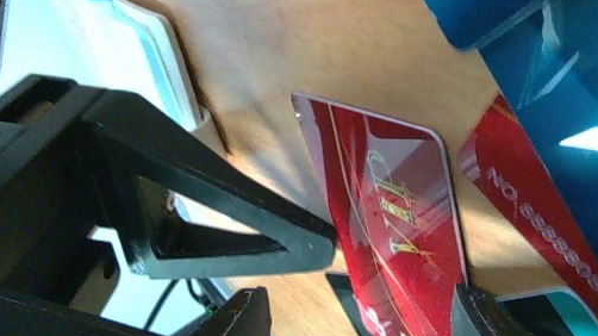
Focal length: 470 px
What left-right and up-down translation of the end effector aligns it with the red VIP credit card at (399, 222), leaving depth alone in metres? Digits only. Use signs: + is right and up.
[+0.009, +0.012]
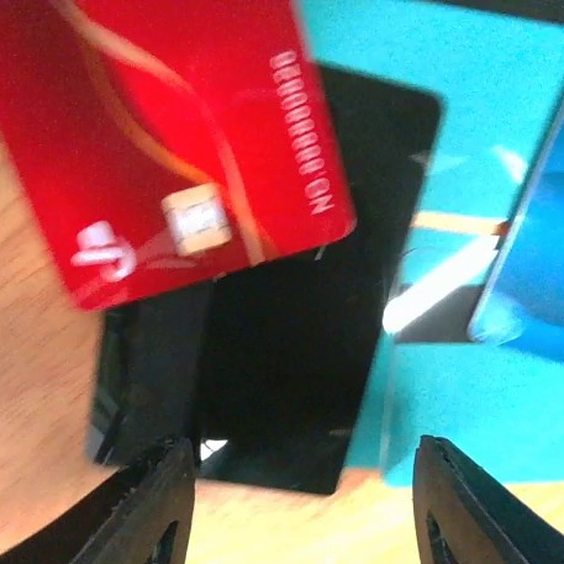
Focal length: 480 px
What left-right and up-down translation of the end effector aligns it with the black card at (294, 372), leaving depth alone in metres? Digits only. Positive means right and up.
[-0.002, +0.015]
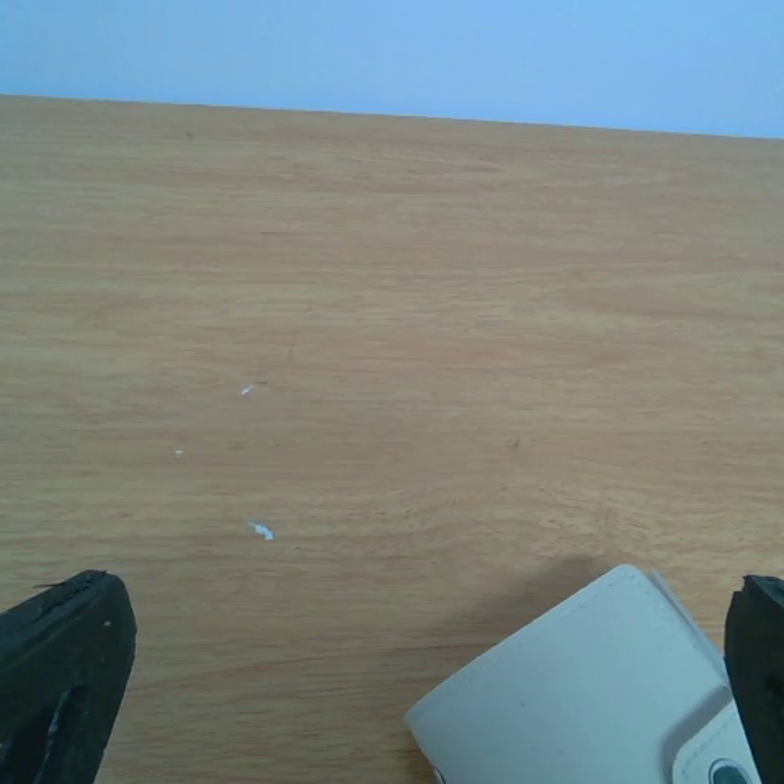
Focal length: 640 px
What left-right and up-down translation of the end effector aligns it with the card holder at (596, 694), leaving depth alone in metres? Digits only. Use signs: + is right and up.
[+0.040, -0.062]
